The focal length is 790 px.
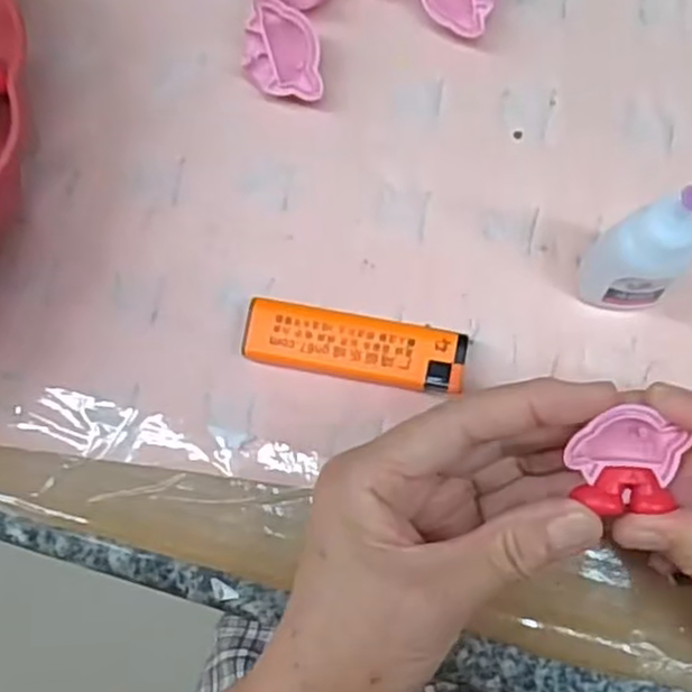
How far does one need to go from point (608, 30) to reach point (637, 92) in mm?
26

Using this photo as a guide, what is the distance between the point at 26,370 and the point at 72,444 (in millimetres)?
33

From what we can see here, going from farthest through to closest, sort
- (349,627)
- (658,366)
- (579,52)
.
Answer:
1. (579,52)
2. (658,366)
3. (349,627)

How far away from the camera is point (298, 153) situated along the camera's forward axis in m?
0.318

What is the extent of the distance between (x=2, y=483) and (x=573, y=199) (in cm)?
24.3

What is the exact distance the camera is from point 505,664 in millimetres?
277

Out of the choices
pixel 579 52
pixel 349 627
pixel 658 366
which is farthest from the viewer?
pixel 579 52

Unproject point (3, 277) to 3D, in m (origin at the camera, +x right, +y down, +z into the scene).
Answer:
(-0.129, -0.024, 0.315)

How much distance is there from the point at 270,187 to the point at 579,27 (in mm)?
133

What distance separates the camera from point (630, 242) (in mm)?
249

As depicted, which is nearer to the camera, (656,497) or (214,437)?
(656,497)

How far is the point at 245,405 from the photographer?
0.298 metres

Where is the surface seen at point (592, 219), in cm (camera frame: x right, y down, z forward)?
(9.3, -4.6, 30.1)

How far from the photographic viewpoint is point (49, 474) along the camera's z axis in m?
0.302

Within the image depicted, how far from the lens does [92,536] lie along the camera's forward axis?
300mm

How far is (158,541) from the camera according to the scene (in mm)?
294

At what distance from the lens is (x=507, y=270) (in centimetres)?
30.0

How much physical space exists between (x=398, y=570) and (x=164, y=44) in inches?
8.96

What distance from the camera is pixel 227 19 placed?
0.329 meters

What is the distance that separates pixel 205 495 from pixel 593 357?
153 mm

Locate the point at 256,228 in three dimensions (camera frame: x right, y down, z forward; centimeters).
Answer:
(-3.3, -4.3, 31.2)

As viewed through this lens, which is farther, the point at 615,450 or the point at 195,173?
the point at 195,173

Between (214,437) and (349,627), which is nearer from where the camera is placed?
(349,627)
